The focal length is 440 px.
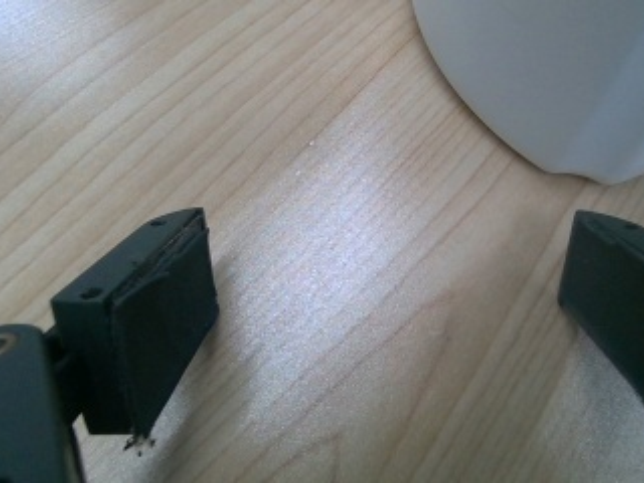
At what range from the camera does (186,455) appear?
93 mm

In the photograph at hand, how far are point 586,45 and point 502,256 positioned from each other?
0.166ft

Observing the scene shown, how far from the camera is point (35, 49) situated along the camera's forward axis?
0.467 feet

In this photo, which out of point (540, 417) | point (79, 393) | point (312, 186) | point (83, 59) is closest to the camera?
point (79, 393)

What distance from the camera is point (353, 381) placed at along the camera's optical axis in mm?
96

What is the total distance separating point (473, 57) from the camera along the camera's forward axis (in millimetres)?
116

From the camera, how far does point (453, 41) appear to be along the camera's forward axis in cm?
12.2

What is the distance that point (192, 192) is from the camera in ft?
0.389

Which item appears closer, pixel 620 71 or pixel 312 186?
pixel 620 71

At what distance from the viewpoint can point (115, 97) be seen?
13.3 cm

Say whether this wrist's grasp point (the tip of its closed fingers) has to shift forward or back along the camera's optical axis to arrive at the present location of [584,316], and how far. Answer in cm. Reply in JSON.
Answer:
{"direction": "back", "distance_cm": 2.8}

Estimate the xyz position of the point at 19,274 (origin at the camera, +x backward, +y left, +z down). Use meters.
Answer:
(-0.111, 0.073, 0.008)

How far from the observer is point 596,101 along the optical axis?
0.309 feet

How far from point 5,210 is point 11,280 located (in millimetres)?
20

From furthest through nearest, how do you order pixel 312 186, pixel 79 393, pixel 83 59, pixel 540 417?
pixel 83 59 > pixel 312 186 > pixel 540 417 > pixel 79 393

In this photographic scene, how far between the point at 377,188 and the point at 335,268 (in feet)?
0.084

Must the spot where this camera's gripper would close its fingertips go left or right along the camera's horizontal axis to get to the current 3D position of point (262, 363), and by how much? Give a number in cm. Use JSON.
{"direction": "left", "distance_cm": 3.3}

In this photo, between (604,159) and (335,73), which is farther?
(335,73)

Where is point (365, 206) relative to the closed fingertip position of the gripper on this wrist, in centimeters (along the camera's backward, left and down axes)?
(-0.4, 0.8, -1.1)

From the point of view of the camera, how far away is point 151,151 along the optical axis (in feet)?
0.408

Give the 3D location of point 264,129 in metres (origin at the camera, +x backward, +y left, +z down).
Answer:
(-0.126, 0.016, -0.032)

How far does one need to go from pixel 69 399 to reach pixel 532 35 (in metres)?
0.116

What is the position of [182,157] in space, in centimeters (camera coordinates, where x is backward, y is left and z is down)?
(-12.3, 3.8, -2.3)

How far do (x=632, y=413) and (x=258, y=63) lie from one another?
0.445ft

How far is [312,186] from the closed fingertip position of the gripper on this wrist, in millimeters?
29

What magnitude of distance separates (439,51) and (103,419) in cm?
12.5

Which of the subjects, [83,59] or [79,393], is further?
[83,59]
